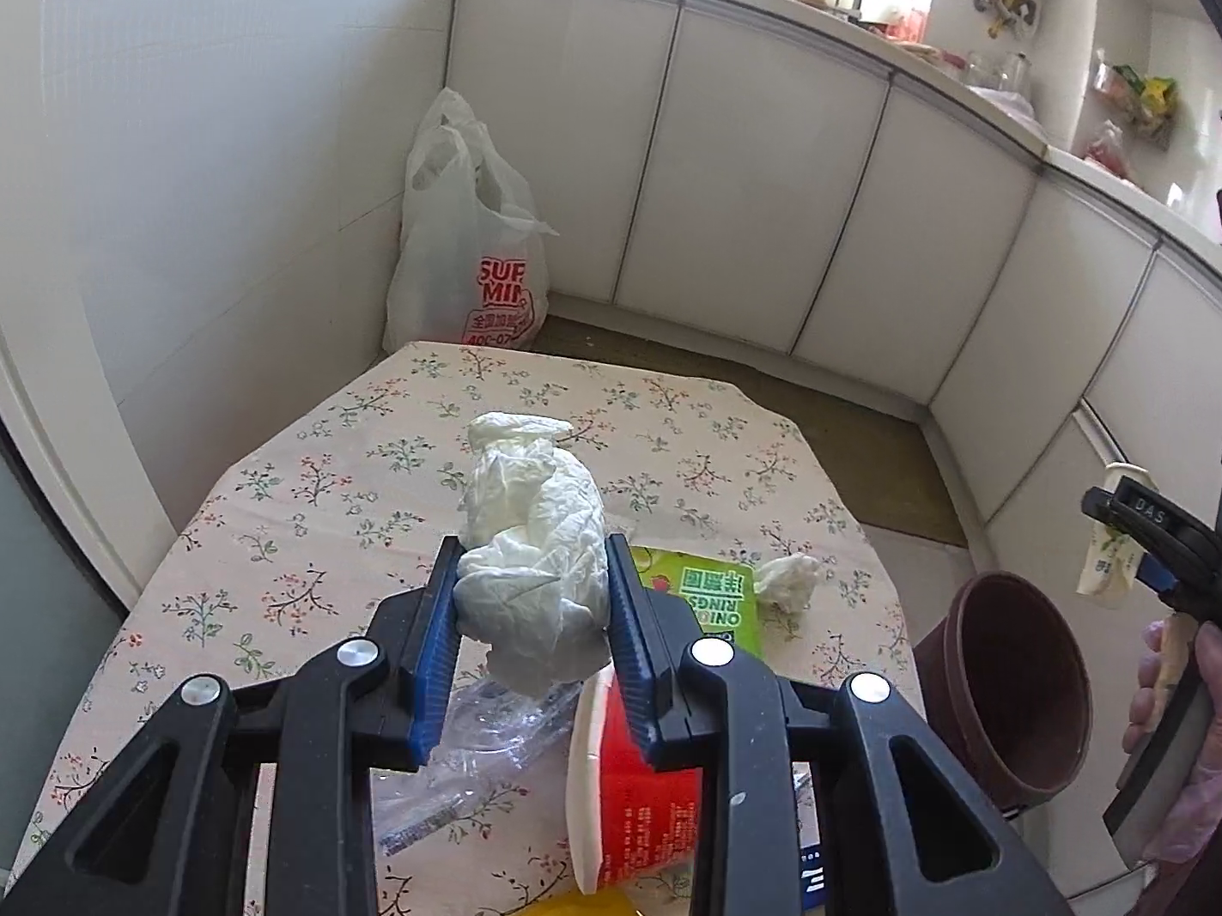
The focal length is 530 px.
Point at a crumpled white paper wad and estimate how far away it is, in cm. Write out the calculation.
Location: (530, 542)
Edge pixels: (460, 556), (604, 552)
Apparent size = √((604 − 460)² + (556 − 552)²) = 144 px
Physical size ≈ 3.1 cm
Distance from the camera = focal length × physical size ÷ apparent size = 530 × 3.1 ÷ 144 = 11.4 cm
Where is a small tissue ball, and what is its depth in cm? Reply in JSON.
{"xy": [787, 580], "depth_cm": 34.6}
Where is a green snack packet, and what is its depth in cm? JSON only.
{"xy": [707, 593], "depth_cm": 33.0}
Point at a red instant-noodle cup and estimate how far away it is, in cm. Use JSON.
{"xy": [637, 791], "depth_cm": 17.8}
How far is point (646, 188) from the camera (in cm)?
89.2
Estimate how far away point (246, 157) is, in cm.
45.0
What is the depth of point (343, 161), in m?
0.634
